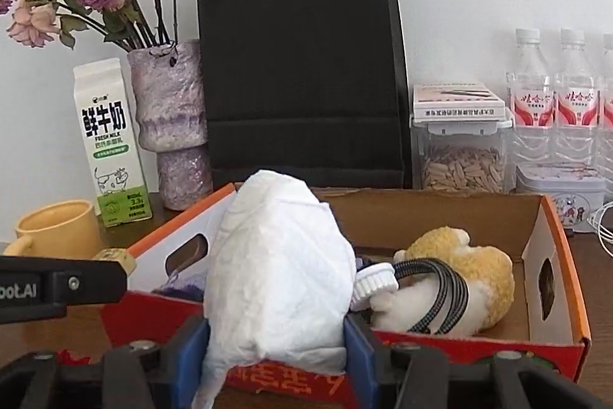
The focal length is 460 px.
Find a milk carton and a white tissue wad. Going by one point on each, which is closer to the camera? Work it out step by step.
Milk carton: at (100, 94), depth: about 58.4 cm
White tissue wad: at (280, 279), depth: about 12.5 cm
Compare the depths: 12.5 < 58.4
Answer: white tissue wad
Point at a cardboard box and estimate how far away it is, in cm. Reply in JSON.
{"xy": [545, 324], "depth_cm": 27.0}
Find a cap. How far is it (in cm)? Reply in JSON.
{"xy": [569, 36], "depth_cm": 46.4}
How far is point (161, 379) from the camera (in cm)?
9.0
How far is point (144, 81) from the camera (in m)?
0.596
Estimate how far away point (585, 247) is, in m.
0.412
